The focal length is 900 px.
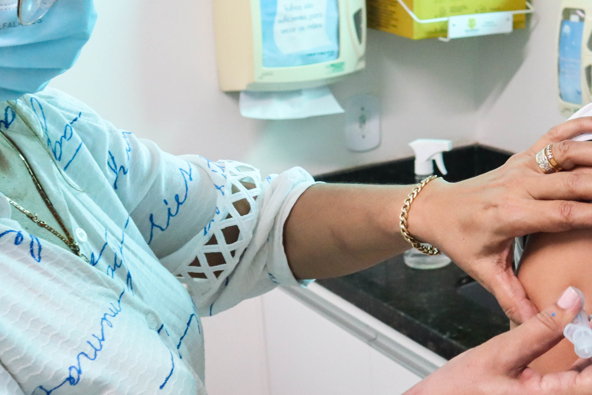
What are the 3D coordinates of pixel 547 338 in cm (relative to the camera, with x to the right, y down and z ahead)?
(20, 11, 72)

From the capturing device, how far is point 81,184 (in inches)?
43.9

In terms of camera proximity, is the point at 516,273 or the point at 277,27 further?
the point at 277,27

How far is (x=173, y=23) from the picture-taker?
6.19ft

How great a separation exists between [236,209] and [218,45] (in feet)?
2.49

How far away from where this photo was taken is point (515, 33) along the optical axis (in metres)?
2.14

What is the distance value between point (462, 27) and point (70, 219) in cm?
120

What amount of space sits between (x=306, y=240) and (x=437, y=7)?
2.92 ft

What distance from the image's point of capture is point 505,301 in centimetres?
85

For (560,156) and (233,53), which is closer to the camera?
(560,156)

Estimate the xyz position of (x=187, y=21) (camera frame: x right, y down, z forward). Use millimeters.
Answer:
(-221, -366, 1901)

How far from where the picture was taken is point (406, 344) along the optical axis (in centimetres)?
163

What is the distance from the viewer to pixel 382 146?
2.19m

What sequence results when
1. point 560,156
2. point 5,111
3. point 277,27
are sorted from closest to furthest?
point 560,156, point 5,111, point 277,27

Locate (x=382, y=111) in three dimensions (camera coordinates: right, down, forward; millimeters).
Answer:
(211, -209, 2169)

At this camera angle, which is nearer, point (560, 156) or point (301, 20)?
point (560, 156)

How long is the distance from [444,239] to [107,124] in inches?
18.8

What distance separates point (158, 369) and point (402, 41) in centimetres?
137

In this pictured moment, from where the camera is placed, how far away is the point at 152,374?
94cm

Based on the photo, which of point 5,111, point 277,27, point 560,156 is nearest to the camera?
point 560,156

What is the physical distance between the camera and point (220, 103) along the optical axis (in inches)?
77.7

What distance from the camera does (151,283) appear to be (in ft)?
3.50

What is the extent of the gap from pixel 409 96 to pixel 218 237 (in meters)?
1.06
